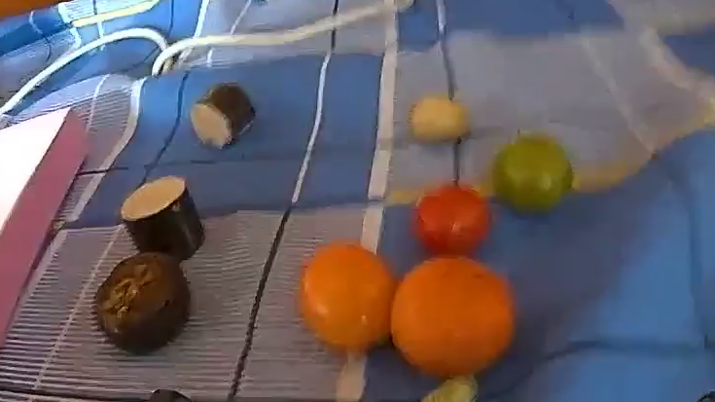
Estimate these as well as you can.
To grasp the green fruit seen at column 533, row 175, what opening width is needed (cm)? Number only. 3.2
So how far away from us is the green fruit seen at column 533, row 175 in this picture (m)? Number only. 0.235
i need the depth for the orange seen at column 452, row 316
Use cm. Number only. 17.5
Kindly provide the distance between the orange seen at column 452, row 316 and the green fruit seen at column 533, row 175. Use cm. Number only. 8.2
